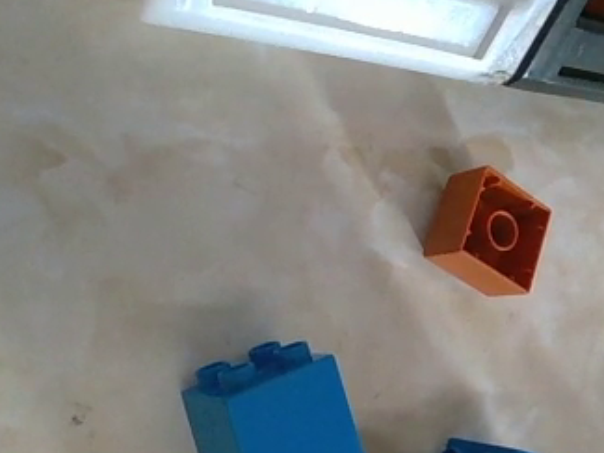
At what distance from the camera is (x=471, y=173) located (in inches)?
9.39

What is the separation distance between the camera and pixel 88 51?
20.1cm

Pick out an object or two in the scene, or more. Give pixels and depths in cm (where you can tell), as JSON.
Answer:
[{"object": "containers", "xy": [329, 6], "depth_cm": 19.7}, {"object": "ring-shaped stud", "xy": [489, 229]}, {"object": "smooth-sided blue block", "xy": [279, 439], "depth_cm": 18.0}]

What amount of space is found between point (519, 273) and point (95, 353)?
0.433 feet

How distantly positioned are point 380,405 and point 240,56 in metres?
0.116

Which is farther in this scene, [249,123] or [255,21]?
[249,123]

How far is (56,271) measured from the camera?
19.1cm

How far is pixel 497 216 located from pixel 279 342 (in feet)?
0.275

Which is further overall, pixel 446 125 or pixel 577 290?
pixel 577 290

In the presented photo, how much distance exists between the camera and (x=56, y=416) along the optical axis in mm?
187

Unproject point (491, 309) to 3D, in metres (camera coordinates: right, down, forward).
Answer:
(0.067, 0.029, 0.257)

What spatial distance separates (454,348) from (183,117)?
0.117m

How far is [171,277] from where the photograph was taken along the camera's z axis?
20.5 cm

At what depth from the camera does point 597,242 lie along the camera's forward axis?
287 mm

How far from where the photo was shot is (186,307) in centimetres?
20.6

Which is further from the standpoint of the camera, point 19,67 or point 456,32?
point 456,32

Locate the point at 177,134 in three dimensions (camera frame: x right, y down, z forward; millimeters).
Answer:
(-36, -27, 211)

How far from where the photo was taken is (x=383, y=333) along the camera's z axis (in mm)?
235
